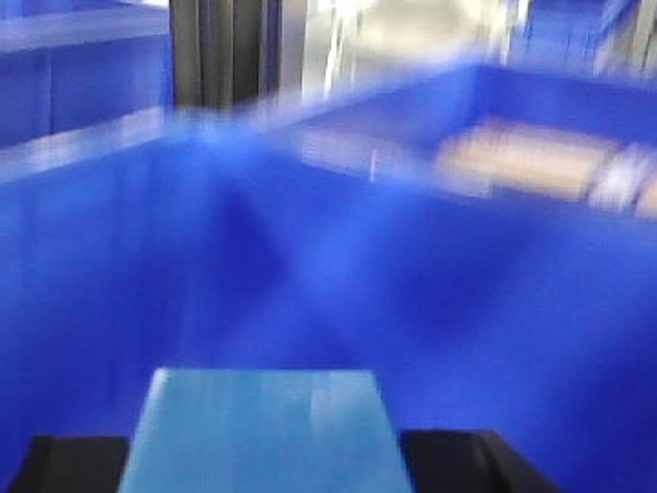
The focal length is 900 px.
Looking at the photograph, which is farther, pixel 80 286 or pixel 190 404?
pixel 80 286

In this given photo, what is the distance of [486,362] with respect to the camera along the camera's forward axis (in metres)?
0.437

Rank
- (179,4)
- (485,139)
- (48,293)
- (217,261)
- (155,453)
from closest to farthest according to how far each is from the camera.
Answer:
(155,453) < (48,293) < (217,261) < (179,4) < (485,139)

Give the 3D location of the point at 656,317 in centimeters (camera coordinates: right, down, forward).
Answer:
(14.6, 3.2, 41.9)

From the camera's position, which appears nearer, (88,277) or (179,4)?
(88,277)

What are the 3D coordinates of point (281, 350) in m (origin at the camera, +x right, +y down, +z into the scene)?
(-0.026, 0.057, 0.495)

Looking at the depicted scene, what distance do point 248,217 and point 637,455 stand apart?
0.738 ft

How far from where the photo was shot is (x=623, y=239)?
17.26 inches

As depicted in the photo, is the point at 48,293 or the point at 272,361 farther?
the point at 272,361

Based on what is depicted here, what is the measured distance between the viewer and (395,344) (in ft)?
1.495

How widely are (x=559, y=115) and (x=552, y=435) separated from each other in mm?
484

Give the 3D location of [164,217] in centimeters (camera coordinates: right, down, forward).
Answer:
(-8.6, -1.5, 47.0)

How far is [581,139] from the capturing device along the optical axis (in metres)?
0.872

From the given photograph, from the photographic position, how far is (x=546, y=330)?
16.94 inches

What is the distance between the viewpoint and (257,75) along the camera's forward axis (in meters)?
0.779

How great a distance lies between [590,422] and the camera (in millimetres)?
455

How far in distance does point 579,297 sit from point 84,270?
232 mm

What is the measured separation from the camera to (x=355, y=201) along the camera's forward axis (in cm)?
45.2

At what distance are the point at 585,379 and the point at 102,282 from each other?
235 millimetres

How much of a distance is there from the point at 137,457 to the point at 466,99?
832mm

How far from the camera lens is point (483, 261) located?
428mm

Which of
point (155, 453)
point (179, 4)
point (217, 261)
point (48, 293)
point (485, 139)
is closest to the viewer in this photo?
point (155, 453)

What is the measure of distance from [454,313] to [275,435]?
0.345 meters
